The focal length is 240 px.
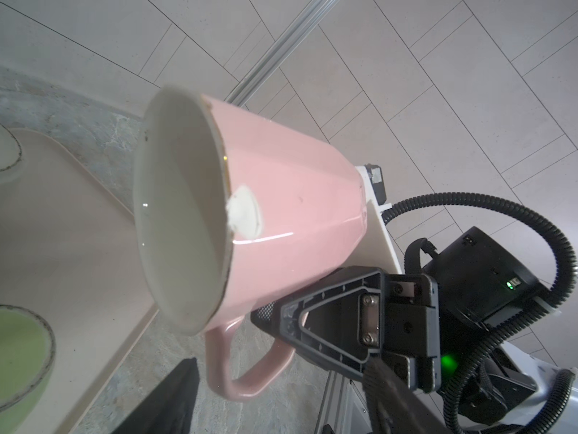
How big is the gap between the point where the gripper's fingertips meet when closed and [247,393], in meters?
0.025

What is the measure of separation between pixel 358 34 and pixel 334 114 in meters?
0.180

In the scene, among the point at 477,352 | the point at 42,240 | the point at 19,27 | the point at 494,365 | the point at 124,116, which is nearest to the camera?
the point at 477,352

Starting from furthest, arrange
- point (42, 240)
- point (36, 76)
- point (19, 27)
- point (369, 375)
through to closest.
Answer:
point (36, 76)
point (19, 27)
point (42, 240)
point (369, 375)

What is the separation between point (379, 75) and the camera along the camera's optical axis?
2.040ft

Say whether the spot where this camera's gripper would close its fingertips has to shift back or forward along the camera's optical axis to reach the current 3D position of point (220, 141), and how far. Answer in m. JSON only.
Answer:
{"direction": "back", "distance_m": 0.021}

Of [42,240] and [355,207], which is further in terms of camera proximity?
[42,240]

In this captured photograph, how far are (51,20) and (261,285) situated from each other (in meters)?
0.529

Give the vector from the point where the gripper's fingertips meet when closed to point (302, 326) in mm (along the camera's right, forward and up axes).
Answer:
(11, 36, 1)

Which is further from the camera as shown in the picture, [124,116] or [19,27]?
[124,116]

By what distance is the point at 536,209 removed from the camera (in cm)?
54.6

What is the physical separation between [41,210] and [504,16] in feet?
2.872

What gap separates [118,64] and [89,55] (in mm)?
47

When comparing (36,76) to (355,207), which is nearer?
(355,207)

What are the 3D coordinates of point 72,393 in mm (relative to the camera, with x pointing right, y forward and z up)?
(-202, 209, -153)

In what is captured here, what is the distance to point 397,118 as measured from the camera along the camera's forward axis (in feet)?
2.023

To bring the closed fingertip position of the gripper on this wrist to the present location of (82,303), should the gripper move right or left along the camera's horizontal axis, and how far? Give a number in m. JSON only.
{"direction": "left", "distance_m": 0.226}

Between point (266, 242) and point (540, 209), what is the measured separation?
721 millimetres

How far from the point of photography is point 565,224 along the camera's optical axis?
53.5cm

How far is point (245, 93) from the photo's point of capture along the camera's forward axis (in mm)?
710

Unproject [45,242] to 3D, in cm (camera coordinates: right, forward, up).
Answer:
(-27.5, 26.1, -2.6)

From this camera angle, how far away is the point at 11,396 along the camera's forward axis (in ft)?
0.387

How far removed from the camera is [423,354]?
0.458 feet

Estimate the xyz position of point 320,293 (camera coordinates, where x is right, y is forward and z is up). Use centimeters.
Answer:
(1.7, 13.7, -4.2)

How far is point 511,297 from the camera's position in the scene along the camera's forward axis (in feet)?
0.558

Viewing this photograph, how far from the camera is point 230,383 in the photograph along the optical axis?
0.099 metres

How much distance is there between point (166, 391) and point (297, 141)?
95mm
